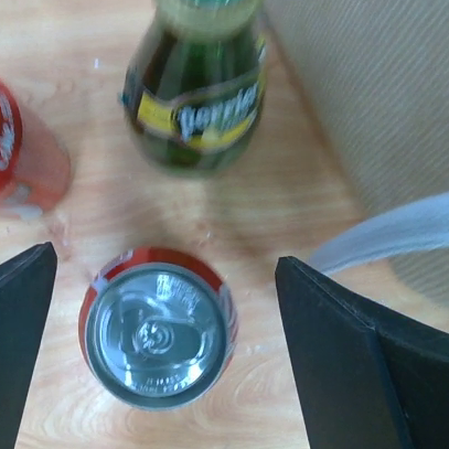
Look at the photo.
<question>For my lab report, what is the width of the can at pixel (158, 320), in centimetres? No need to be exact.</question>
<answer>Around 6 centimetres, I'd say.</answer>
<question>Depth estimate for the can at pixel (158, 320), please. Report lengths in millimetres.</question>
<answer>160 millimetres.</answer>
